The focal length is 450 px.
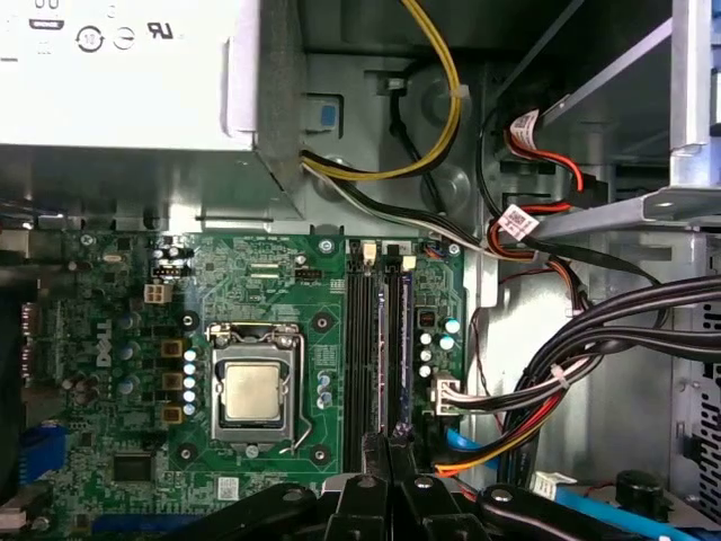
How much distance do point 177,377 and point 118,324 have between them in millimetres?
44

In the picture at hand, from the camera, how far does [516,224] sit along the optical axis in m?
0.187

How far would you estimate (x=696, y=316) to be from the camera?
0.280 m

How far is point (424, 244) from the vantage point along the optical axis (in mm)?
250

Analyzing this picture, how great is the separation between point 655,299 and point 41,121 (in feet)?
0.721

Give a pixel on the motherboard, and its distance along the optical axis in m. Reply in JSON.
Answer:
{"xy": [114, 372], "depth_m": 0.248}

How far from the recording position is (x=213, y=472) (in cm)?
25.1

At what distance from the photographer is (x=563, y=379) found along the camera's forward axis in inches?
7.86

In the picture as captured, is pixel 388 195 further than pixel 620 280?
Yes

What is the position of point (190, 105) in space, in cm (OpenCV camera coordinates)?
(-4.1, -4.2, 10.9)

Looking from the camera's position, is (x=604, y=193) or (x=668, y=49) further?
(x=604, y=193)

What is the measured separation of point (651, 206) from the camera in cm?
12.4

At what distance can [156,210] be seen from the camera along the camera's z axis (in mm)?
228

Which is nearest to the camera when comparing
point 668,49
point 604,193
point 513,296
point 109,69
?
point 109,69

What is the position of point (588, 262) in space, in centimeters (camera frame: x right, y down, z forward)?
(10.0, -0.6, 19.3)

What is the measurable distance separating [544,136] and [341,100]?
0.394 ft

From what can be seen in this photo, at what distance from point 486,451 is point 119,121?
0.197 metres

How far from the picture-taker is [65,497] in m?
0.247

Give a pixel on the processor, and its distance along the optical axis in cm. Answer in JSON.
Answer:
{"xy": [249, 391], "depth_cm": 24.5}
